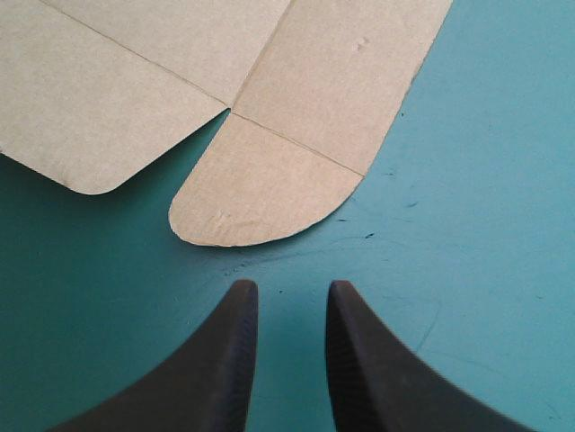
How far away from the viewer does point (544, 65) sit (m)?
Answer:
Roughly 0.156 metres from the viewpoint.
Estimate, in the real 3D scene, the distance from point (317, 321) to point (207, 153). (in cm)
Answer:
~6.4 centimetres
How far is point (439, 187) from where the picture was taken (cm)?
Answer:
About 14.7 centimetres from the camera.
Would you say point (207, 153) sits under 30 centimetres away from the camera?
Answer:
Yes
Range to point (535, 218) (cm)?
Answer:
Somewhere near 14.4 centimetres.
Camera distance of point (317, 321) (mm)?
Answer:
About 138 millimetres.
